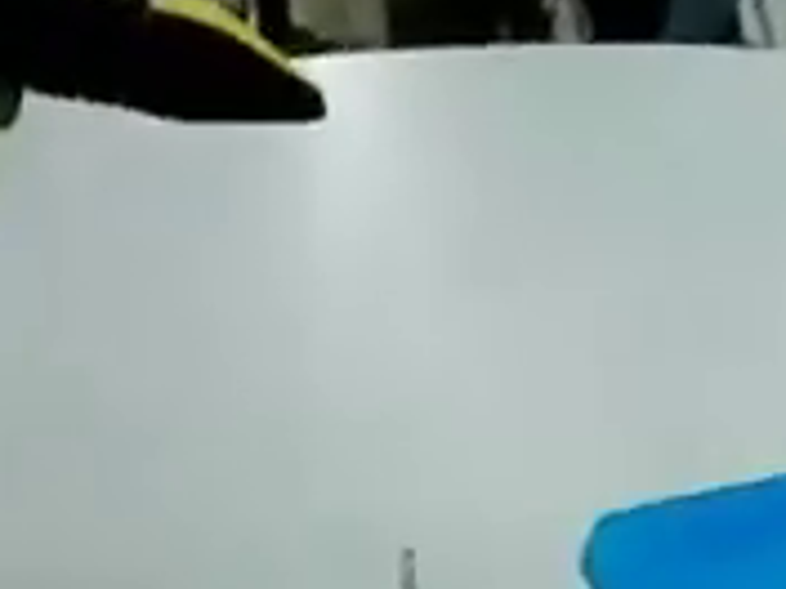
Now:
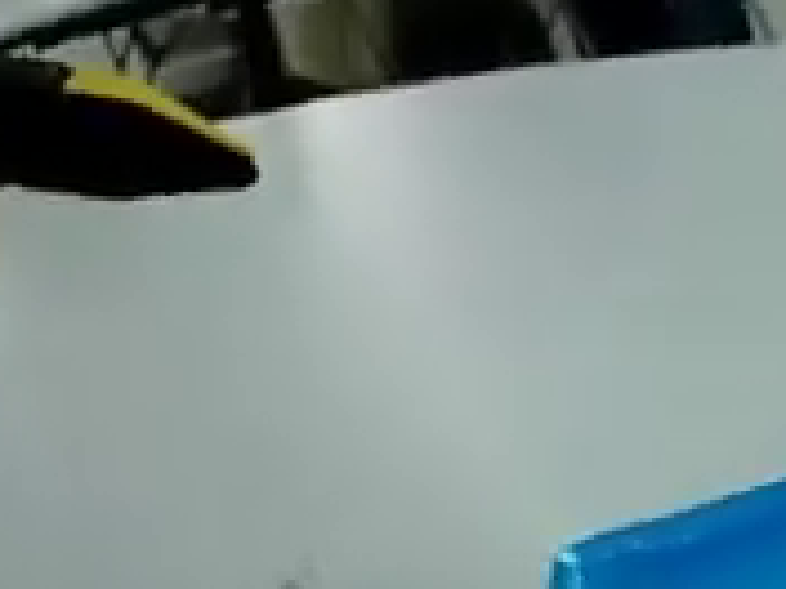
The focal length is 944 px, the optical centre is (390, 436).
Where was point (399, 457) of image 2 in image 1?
[415, 411]
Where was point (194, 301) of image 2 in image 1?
[209, 238]
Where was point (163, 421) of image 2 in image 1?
[178, 353]
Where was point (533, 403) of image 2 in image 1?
[547, 372]
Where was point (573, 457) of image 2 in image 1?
[585, 428]
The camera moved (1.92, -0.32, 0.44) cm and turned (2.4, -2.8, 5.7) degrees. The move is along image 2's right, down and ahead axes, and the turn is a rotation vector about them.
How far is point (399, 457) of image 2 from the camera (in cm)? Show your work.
In image 1: (415, 411)
Lens distortion: small
Without the rotation = (415, 411) rotated by (-2.4, 2.8, -5.7) degrees = (461, 446)
Parallax in x = 461 - 399 = 62 px
Pixels from centre = 461 - 390 = 71 px
Depth = (focal length · move right - pixels from centre · move ahead) / parallax = (944 · 1.92 - 71 · 0.44) / 62 = (1812.48 - 31.24) / 62 = 1781.24 / 62 = 28.7 cm
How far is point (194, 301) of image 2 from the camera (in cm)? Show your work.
In image 1: (209, 238)
Lens distortion: small
Without the rotation = (209, 238) rotated by (-2.4, 2.8, -5.7) degrees = (241, 297)
Parallax in x = 241 - 194 = 47 px
Pixels from centre = 241 - 390 = -149 px
Depth = (focal length · move right - pixels from centre · move ahead) / parallax = (944 · 1.92 - (-149) · 0.44) / 47 = (1812.48 - (-65.56)) / 47 = 1878.04 / 47 = 40.0 cm
